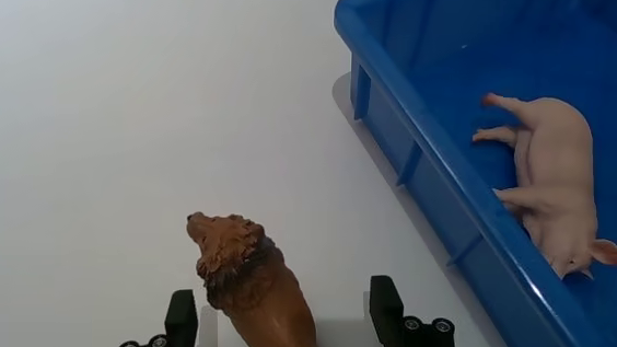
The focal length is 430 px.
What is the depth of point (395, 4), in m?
0.203
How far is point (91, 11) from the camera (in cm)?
31.2
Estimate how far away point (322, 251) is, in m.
0.217
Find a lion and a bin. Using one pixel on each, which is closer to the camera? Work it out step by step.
Lion: pixel (262, 296), depth ~ 15.2 cm
Bin: pixel (442, 214), depth ~ 19.3 cm
Comparison: 15.2 < 19.3
Closer to the camera: lion
